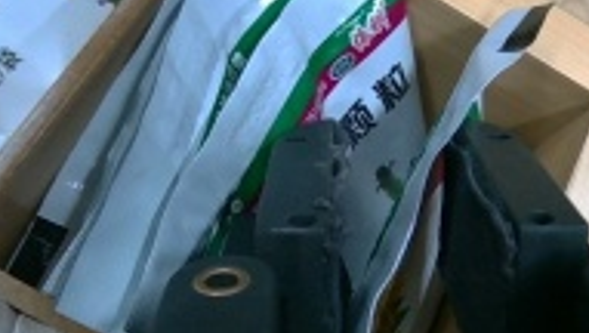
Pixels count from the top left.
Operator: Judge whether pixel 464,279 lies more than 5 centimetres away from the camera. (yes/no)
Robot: Yes
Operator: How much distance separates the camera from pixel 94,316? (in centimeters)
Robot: 7.8
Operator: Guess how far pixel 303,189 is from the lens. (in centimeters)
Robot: 7.9
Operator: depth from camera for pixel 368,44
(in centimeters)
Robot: 10.6
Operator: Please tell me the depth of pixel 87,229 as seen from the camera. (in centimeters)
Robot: 8.3
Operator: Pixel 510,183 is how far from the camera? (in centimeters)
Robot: 7.8
